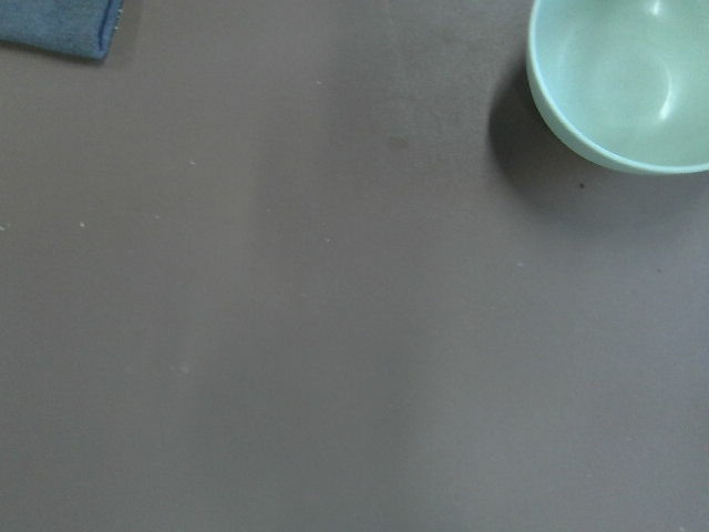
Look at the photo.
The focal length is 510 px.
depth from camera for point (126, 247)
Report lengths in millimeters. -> I'd estimate 319mm.
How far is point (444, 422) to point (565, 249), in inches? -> About 4.8in.
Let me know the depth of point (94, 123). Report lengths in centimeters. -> 32.6cm or so.
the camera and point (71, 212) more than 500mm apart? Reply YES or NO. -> NO
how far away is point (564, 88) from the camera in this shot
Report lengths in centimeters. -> Depth: 29.7cm.
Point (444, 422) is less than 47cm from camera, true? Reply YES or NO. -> YES
